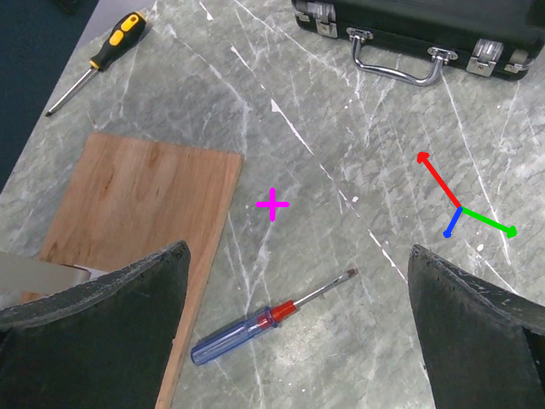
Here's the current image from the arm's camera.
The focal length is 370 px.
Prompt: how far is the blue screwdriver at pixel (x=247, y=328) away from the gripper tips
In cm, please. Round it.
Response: The fingertips are 26 centimetres from the blue screwdriver at pixel (x=247, y=328).

